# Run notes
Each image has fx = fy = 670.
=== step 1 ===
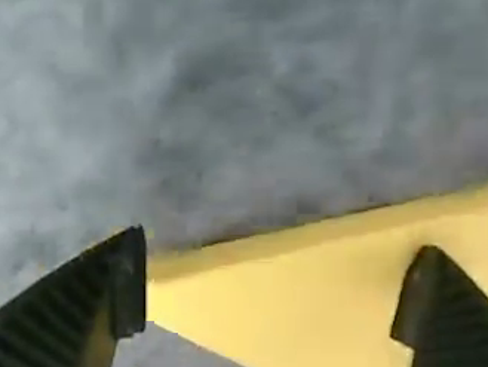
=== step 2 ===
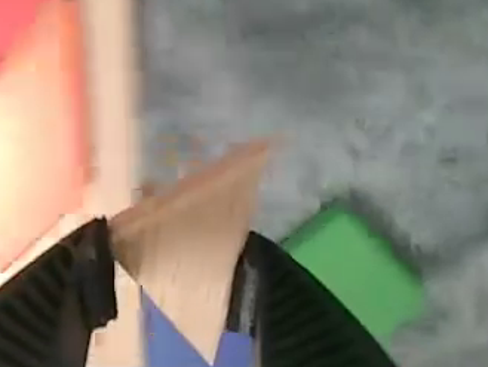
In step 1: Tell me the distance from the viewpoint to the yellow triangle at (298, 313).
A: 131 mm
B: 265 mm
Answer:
A
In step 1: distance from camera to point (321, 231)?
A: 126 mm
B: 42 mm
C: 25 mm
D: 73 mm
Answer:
A
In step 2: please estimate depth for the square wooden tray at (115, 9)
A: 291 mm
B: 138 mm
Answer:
B
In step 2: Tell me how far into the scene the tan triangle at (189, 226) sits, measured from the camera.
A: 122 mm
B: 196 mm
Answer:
A
